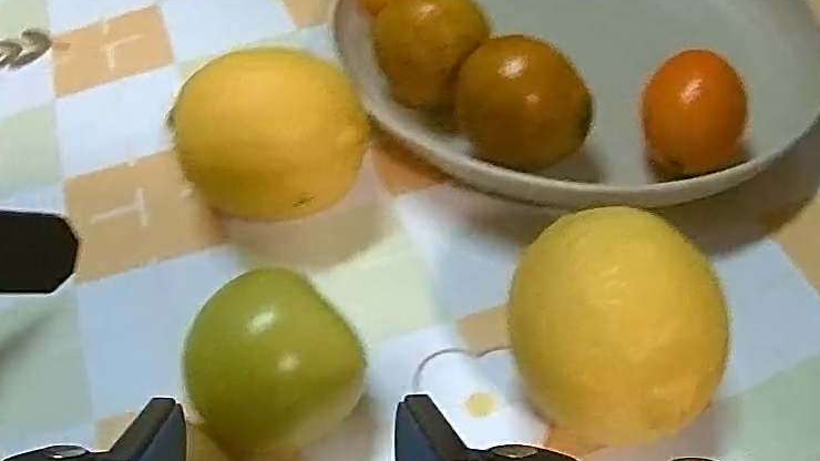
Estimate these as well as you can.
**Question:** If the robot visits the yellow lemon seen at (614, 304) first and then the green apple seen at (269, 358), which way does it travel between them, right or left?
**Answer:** Left

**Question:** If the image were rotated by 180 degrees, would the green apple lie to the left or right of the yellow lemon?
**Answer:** Right

